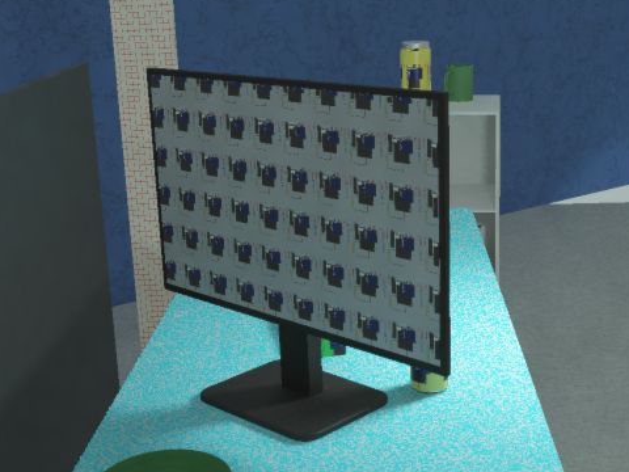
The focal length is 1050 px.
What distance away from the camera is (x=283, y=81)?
1.298 m

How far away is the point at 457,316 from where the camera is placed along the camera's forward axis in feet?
5.633

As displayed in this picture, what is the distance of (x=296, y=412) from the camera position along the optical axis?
136.5 cm

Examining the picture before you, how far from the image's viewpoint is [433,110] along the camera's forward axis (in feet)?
3.745

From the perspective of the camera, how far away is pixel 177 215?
151.3cm

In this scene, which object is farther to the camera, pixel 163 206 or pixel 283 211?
pixel 163 206

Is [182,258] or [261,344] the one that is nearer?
[182,258]

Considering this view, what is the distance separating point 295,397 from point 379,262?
26.6 centimetres

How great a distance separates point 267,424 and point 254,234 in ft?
0.822

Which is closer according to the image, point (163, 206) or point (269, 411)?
point (269, 411)

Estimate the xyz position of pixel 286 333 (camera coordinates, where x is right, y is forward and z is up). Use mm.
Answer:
(-38, 1414, -131)

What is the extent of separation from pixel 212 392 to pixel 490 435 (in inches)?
15.15

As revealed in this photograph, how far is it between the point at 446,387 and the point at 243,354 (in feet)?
1.091

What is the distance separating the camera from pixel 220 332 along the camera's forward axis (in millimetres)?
1693

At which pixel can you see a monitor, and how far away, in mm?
(307,230), 1326 mm

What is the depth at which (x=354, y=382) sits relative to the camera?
145.2 centimetres

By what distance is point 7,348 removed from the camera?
1844 millimetres

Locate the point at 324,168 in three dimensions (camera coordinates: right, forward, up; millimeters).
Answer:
(12, 1280, 82)
